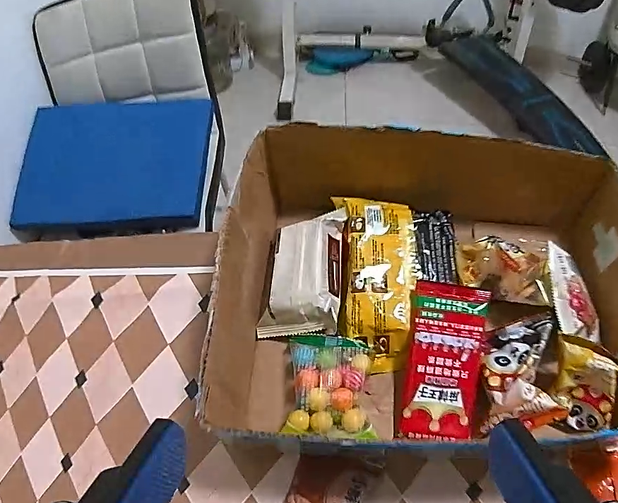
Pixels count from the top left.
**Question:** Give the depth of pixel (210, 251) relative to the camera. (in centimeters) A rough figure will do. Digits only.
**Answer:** 43

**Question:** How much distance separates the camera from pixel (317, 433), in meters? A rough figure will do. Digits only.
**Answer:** 0.30

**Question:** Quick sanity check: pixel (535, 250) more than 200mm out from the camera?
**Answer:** yes

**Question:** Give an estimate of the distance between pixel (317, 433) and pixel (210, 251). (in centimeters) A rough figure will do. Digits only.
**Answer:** 22

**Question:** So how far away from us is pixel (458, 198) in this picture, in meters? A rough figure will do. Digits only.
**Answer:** 0.41

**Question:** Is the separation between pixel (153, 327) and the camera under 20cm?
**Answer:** no

